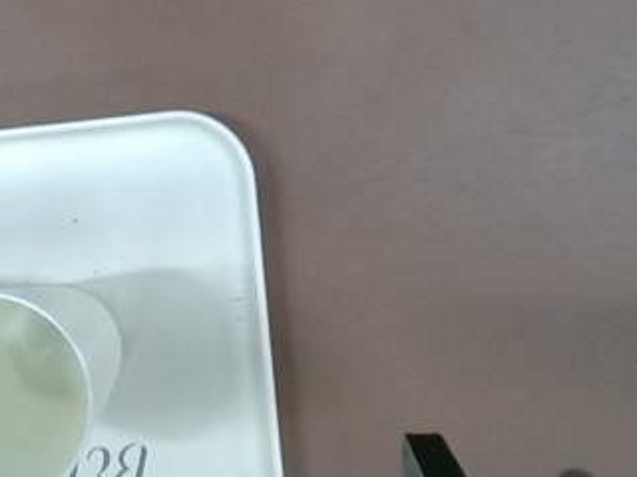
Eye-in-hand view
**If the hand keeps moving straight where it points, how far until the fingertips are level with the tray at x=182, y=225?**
19 centimetres

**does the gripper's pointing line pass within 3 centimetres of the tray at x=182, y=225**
yes

